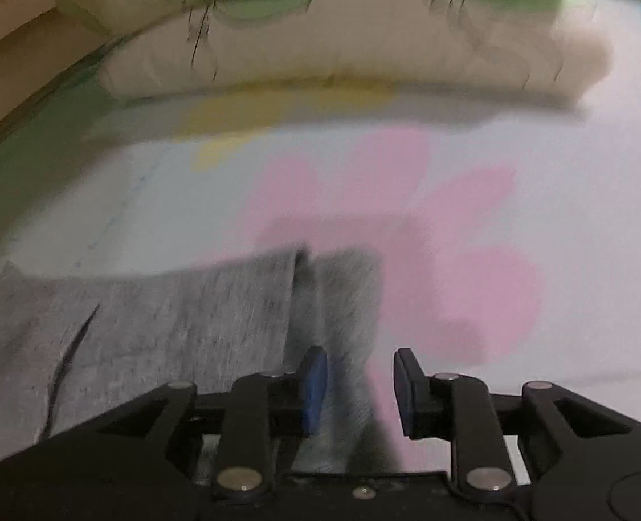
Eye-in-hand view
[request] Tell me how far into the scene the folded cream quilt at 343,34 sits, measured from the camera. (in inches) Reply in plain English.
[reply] It's roughly 14.4 inches from the lens.
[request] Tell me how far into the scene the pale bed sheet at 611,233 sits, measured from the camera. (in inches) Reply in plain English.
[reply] It's roughly 7.8 inches from the lens.
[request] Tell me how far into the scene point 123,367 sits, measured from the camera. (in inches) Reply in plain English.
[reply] It's roughly 6.2 inches from the lens.
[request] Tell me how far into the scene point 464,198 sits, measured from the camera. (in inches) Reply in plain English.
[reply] It's roughly 9.6 inches from the lens.
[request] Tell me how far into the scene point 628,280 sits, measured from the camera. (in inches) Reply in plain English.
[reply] It's roughly 6.8 inches from the lens.
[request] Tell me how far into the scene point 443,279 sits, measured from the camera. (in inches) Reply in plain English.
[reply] It's roughly 8.1 inches from the lens.
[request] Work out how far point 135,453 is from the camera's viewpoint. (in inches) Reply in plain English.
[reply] It's about 2.4 inches away.
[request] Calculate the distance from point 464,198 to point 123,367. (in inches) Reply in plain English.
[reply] Best guess: 8.2 inches.
